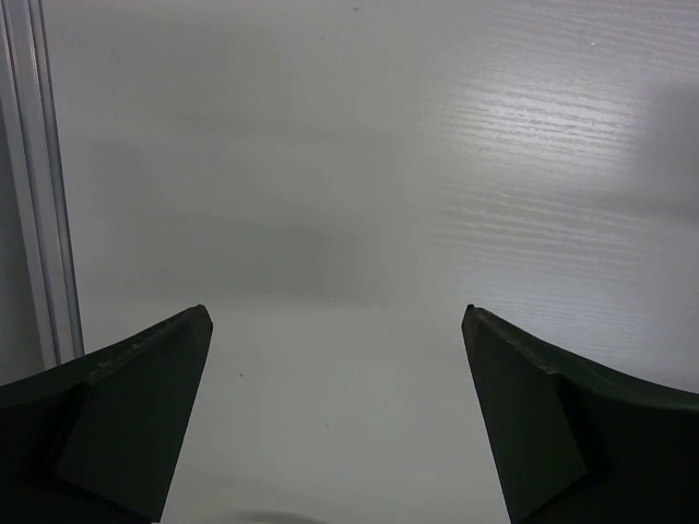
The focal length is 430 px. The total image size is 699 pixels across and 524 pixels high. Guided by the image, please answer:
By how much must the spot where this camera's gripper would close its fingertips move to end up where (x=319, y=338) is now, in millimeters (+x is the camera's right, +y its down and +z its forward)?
(-15, 31, 126)

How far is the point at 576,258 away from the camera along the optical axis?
246mm

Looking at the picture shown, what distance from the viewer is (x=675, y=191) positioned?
0.753 feet

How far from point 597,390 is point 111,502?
0.324ft

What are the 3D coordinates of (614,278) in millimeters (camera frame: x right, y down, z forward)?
(153, 10, 249)

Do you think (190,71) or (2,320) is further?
(2,320)

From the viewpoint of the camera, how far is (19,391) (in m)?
0.08

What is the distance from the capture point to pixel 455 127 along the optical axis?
0.739ft

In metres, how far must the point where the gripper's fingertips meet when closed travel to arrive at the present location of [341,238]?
0.11

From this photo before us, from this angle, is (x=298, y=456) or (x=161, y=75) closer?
(x=161, y=75)

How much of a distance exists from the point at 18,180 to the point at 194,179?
0.11 meters

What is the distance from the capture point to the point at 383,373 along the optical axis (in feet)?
0.93

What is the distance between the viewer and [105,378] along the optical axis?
87 mm

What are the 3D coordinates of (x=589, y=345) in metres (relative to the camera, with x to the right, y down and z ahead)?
(0.147, 0.052, 0.265)

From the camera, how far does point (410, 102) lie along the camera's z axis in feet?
0.73

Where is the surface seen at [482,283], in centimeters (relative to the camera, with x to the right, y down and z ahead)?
(7.7, 1.2, 25.5)

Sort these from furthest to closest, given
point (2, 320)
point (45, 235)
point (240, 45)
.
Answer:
point (2, 320)
point (45, 235)
point (240, 45)

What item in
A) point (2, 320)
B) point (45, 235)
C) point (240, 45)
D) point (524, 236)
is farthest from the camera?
point (2, 320)

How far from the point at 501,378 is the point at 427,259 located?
145 millimetres

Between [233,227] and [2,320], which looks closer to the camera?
[233,227]

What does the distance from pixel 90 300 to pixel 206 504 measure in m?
0.18

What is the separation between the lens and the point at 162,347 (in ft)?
0.37

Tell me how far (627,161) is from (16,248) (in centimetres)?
36.6

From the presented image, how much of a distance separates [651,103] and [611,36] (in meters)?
0.04

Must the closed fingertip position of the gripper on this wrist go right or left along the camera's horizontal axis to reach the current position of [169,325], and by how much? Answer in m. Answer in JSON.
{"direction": "left", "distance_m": 0.046}

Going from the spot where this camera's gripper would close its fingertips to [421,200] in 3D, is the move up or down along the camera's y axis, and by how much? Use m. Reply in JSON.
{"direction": "up", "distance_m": 0.053}

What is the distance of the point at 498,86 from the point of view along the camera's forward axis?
21.7 centimetres
